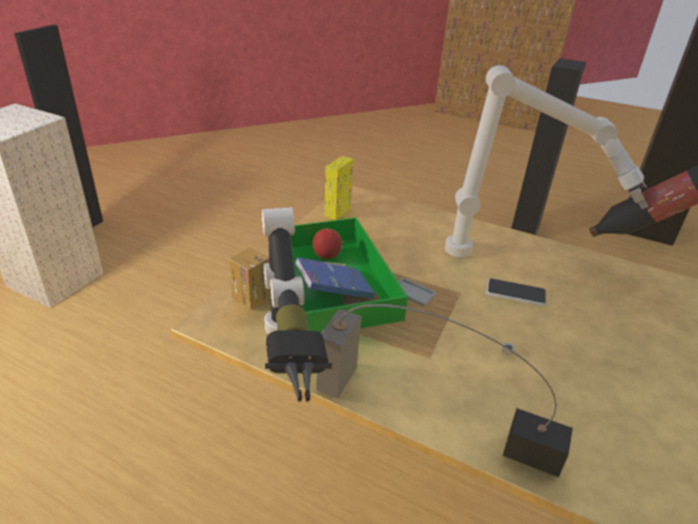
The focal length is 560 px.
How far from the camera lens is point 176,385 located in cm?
211.9

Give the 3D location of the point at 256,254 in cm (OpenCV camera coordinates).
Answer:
(-22.8, -1.9, 135.8)

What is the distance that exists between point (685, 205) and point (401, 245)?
0.725 m

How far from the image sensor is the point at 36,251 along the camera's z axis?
2.286 meters

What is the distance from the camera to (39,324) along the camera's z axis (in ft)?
7.709

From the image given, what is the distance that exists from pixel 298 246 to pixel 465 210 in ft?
1.557

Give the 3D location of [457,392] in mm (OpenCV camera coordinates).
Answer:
(226, 274, 1192)

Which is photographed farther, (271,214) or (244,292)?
(244,292)

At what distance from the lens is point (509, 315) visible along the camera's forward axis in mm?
1410

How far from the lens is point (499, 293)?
4.814 ft

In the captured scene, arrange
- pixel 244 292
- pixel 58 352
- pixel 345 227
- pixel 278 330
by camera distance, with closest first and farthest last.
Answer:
pixel 278 330
pixel 244 292
pixel 345 227
pixel 58 352

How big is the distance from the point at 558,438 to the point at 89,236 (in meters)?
2.216

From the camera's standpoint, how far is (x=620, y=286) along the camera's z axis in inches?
60.43

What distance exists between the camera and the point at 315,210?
1.794 m

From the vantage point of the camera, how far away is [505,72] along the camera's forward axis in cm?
132.4

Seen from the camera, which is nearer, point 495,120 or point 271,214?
point 271,214

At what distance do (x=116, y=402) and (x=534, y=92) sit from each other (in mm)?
1734
